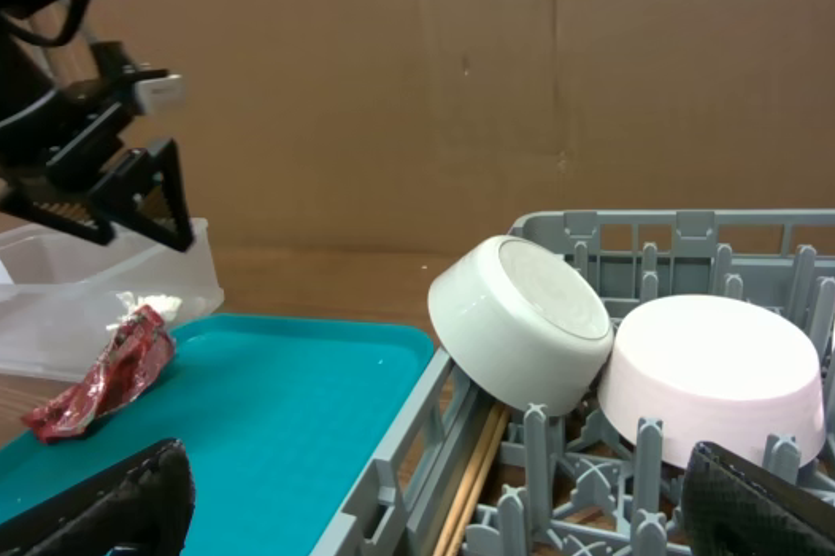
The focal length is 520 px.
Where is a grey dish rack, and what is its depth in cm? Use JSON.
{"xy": [381, 532], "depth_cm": 20.9}
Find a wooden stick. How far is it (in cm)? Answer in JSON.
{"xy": [469, 477], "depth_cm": 29.0}
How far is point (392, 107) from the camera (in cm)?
62.7
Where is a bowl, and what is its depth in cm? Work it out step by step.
Position in the image: (519, 315)
Opposite edges: (459, 260), (586, 387)
Size in the image = √((586 − 459)² + (387 − 260)²) = 180 px
Actual size ≈ 9.9 cm
Distance from the camera = focal length × actual size ÷ size in the image = 520 × 9.9 ÷ 180 = 28.6 cm
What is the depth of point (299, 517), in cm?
32.0
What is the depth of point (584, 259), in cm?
47.1
